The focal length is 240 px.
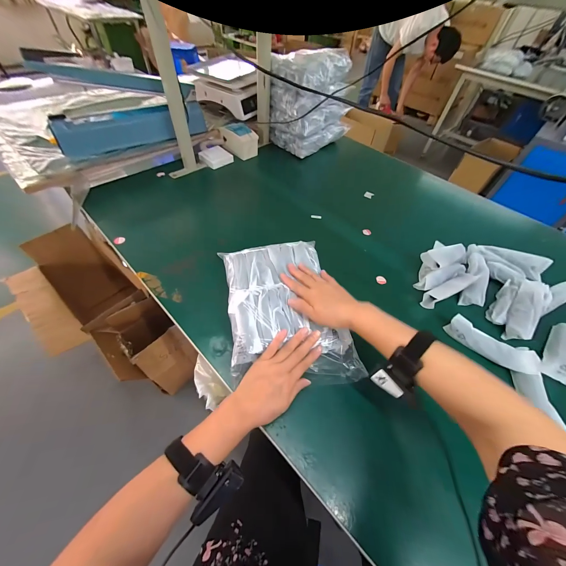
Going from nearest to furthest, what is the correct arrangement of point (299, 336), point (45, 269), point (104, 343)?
point (299, 336) < point (104, 343) < point (45, 269)

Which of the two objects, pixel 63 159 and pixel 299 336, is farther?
pixel 63 159

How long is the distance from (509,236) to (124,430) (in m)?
2.022

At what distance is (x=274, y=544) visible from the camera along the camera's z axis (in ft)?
1.298

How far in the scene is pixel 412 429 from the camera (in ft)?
1.316

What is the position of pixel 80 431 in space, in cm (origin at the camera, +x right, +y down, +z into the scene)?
(-118.3, 86.7, 139.4)

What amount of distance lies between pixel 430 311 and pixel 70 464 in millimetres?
1976

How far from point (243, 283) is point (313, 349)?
0.179 m

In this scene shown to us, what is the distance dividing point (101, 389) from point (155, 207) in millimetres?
1228

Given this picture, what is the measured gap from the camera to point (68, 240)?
1.157m

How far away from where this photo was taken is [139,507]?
26.9 centimetres

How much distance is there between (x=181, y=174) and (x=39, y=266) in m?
0.895

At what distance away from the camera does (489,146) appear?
6.502 feet

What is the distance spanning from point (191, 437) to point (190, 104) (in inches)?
35.36

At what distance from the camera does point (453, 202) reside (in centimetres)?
74.1

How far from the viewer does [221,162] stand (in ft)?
2.669

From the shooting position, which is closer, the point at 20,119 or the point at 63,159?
the point at 63,159

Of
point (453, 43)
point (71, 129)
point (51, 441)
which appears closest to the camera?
point (71, 129)

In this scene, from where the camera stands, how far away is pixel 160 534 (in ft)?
0.875

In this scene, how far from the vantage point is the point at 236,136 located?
2.693ft

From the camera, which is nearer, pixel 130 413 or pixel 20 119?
pixel 20 119

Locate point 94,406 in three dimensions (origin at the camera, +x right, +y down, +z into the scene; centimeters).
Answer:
(-111.3, 73.0, 141.2)

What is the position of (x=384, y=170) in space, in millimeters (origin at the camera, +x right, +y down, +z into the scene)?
(397, -442, 935)
